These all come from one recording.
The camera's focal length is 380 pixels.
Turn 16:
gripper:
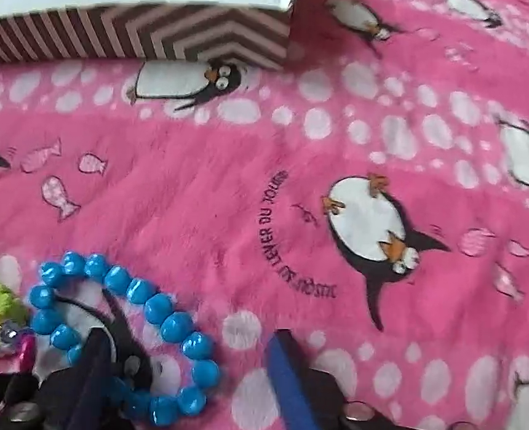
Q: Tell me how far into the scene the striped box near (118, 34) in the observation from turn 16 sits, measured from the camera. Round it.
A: 16 centimeters
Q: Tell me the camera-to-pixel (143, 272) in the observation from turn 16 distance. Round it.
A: 13 centimeters
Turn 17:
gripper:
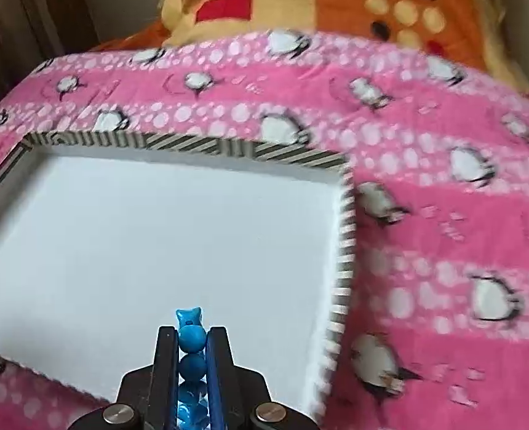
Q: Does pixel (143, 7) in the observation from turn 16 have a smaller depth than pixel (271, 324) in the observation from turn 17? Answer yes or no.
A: Yes
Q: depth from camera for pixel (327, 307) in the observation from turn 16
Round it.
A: 13 centimeters
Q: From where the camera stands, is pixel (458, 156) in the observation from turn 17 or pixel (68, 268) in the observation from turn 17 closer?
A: Pixel (68, 268) in the observation from turn 17
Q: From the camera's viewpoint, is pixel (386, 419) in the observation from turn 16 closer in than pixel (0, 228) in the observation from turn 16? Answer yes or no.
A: Yes
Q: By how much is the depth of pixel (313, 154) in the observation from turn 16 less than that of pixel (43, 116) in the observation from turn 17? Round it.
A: 24 centimeters
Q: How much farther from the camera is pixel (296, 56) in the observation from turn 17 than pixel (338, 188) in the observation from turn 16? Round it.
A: 26 centimeters
